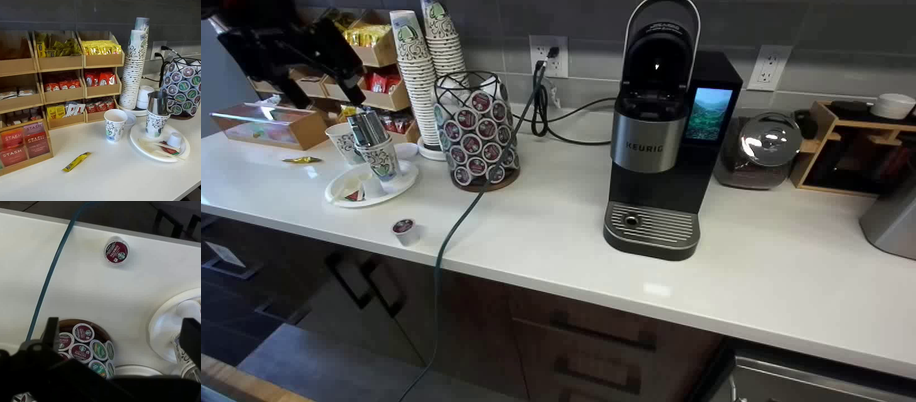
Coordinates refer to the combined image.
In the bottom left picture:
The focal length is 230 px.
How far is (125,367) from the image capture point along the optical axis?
58.3cm

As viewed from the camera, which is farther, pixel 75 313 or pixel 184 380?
pixel 75 313

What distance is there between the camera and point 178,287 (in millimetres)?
476

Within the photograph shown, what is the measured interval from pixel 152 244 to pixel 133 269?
56 millimetres

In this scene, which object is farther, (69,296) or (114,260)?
(69,296)

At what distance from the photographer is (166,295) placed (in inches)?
19.11

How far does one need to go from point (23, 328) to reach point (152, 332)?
0.30m

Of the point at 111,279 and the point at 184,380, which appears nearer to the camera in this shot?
the point at 184,380

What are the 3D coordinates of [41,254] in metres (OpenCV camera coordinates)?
(-0.115, -0.092, 0.428)

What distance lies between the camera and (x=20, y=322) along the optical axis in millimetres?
517

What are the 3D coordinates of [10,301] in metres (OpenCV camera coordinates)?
(-0.200, 0.000, 0.486)

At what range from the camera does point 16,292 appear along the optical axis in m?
0.47

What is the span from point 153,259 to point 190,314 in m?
0.15

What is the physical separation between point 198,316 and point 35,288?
0.35 meters

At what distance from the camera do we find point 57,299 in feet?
1.60

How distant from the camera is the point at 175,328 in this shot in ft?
1.71

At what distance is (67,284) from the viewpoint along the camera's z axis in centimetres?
46.9
